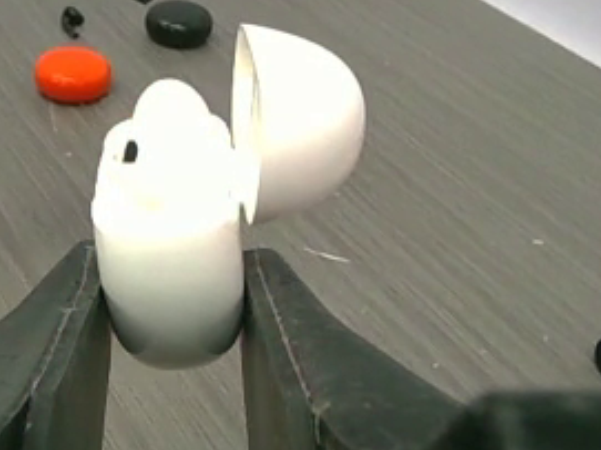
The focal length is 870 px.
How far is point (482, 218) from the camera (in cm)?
48.9
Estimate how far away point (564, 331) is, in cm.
42.1
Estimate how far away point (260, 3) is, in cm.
70.1
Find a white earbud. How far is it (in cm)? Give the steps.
Location: (178, 182)
Endpoints: (114, 320), (306, 41)
Span in the image = √((306 - 114)² + (320 - 41)²) = 339 px
Real span ≈ 4.9 cm
Depth = focal length × real span / span in the image = 870 × 4.9 / 339 = 12.6 cm
